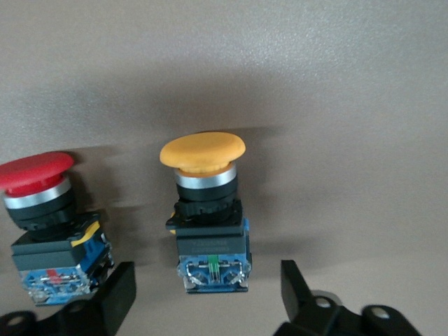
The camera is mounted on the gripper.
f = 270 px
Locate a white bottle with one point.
not in this picture
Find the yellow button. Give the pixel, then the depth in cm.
(206, 209), 12.7 centimeters
